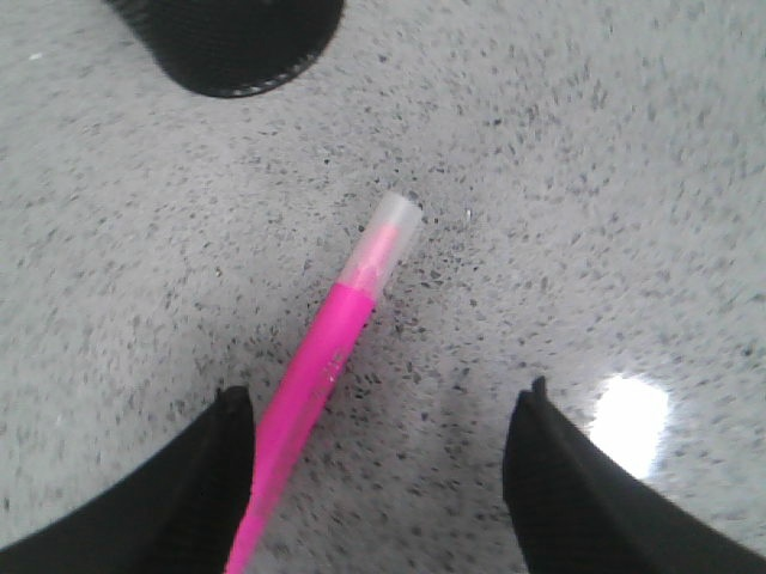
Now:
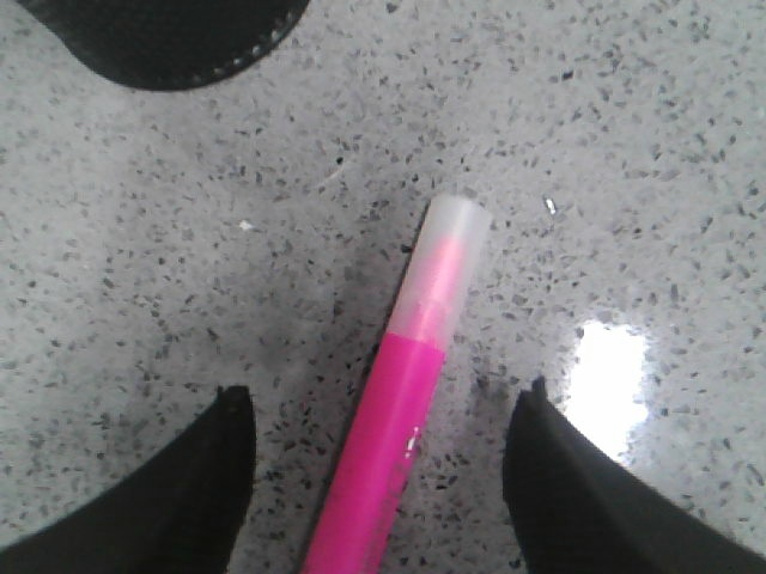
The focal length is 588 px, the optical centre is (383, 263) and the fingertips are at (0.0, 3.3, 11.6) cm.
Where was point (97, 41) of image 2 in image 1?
[174, 57]
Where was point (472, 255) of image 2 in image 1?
[403, 237]
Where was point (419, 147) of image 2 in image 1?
[384, 159]
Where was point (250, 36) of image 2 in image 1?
[279, 66]
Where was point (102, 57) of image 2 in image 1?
[177, 68]
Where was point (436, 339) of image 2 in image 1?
[367, 290]
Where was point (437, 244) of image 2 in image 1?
[378, 226]
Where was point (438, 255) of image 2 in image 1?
[378, 233]
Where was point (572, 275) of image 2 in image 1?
[475, 262]
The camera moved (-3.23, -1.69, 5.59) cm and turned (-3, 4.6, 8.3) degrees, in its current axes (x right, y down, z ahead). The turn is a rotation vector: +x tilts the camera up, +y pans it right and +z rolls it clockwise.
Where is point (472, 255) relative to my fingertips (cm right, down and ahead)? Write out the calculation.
Match in image 1: (403, 237)
Lens distortion: small
With the camera's turn undone = (403, 237) rotated by (3, -4.6, -8.3) degrees = (350, 207)
Shift in x = 350 - 472 = -122 px
Pixels from centre = 350 - 383 = -33 px
Depth = (focal length * move right - pixels from centre * move ahead) / shift = (588 * (-3.23) - (-33) * 5.59) / (-122) = (-1899.24 - (-184.47)) / (-122) = -1714.77 / (-122) = 14.1 cm
Right of the camera = (x - centre x) * depth / focal length = (472 - 383) * 14.1 / 588 = 2.1 cm
Down from the camera = (y - centre y) * depth / focal length = (255 - 263) * 14.1 / 588 = -0.2 cm
From the fingertips = (right, down, depth) - fingertips = (2.1, -0.2, 14.1) - (0.0, 3.3, 11.6) = (2.1, -3.5, 2.5) cm
Between the fingers? no
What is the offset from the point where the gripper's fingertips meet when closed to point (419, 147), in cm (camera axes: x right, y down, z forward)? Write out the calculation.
Match in image 1: (384, 159)
Lens distortion: small
With the camera's turn undone = (384, 159) rotated by (3, -4.6, -8.3) degrees = (319, 131)
Shift in x = 319 - 419 = -100 px
Pixels from centre = 319 - 383 = -64 px
Depth = (focal length * move right - pixels from centre * move ahead) / shift = (588 * (-3.23) - (-64) * 5.59) / (-100) = (-1899.24 - (-357.76)) / (-100) = -1541.48 / (-100) = 15.4 cm
Right of the camera = (x - centre x) * depth / focal length = (419 - 383) * 15.4 / 588 = 0.9 cm
Down from the camera = (y - centre y) * depth / focal length = (147 - 263) * 15.4 / 588 = -3.0 cm
From the fingertips = (right, down, depth) - fingertips = (0.9, -3.0, 15.4) - (0.0, 3.3, 11.6) = (0.9, -6.3, 3.8) cm
Between the fingers? no
